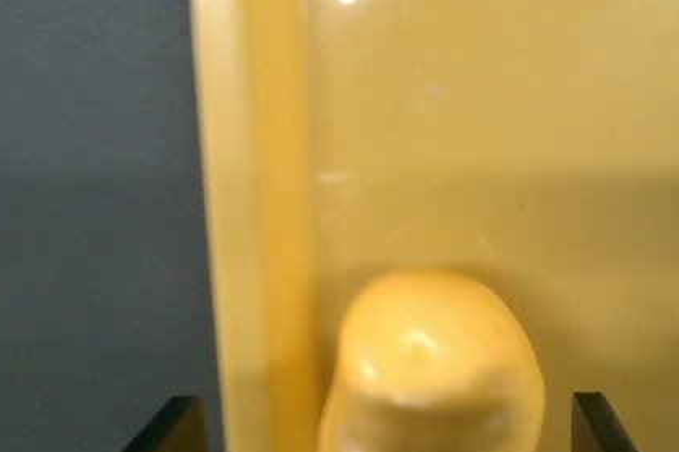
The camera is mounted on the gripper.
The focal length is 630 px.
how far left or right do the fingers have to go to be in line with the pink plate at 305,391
This image doesn't seem to have a pink plate in it.
How long is a straight line from the fingertips to the lumpy yellow toy potato at 428,415?
2.2 cm.
